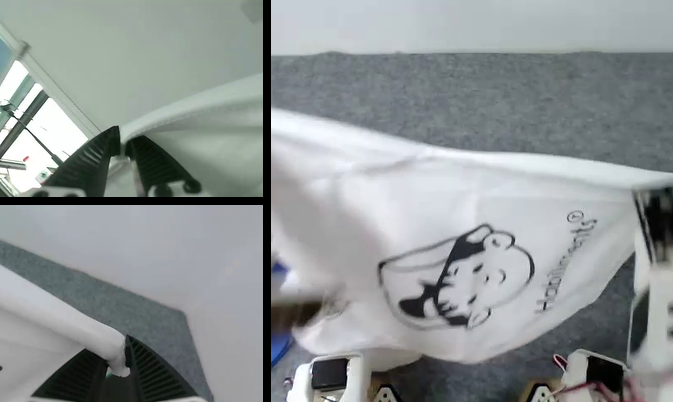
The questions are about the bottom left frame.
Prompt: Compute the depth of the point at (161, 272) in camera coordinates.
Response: 62.9 cm.

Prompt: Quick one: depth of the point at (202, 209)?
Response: That's 48.4 cm.

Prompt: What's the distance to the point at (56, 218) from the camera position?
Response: Somewhere near 50.2 cm.

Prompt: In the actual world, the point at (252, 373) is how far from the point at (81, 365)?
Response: About 51.4 cm, straight-line.

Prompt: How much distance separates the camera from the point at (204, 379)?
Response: Looks like 58.3 cm.

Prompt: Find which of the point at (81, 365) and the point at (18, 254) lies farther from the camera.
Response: The point at (18, 254) sits farther back.

